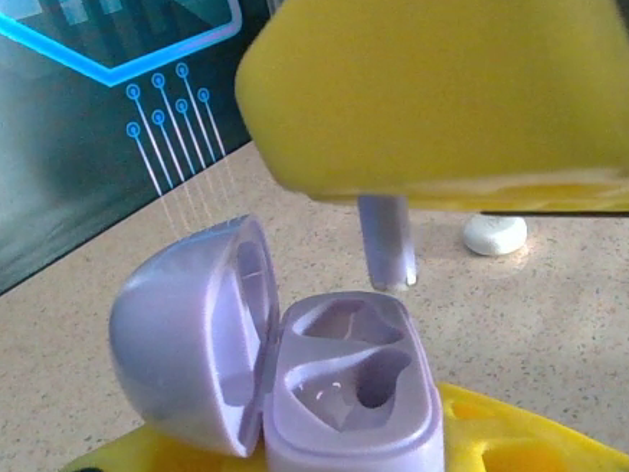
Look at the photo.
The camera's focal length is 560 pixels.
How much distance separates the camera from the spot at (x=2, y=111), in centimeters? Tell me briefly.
The spot at (x=2, y=111) is at a depth of 54.5 cm.
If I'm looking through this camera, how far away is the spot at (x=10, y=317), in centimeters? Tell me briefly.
The spot at (x=10, y=317) sits 52.5 cm from the camera.
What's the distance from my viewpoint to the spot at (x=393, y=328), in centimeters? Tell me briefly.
The distance from the camera to the spot at (x=393, y=328) is 8.1 cm.
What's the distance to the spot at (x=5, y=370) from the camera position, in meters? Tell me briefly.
The spot at (x=5, y=370) has a depth from the camera of 0.457 m.
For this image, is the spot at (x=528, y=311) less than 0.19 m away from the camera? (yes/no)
No.
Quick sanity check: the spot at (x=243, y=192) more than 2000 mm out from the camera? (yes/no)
No.
